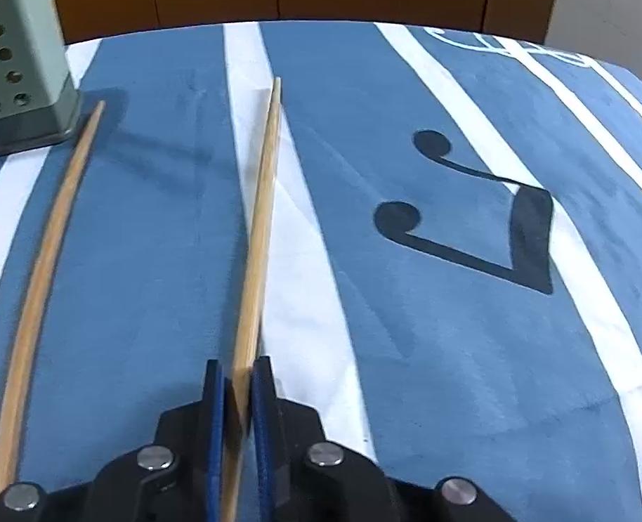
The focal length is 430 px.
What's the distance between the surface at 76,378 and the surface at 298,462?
About 86 millimetres.

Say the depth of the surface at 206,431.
Roughly 85 millimetres.

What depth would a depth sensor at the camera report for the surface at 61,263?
149 millimetres or so.

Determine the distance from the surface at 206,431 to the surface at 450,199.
The distance is about 154 millimetres.

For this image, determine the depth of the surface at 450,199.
It's about 196 millimetres away.

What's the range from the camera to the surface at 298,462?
The surface at 298,462 sits about 80 millimetres away.

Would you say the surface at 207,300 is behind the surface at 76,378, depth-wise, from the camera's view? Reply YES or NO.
YES

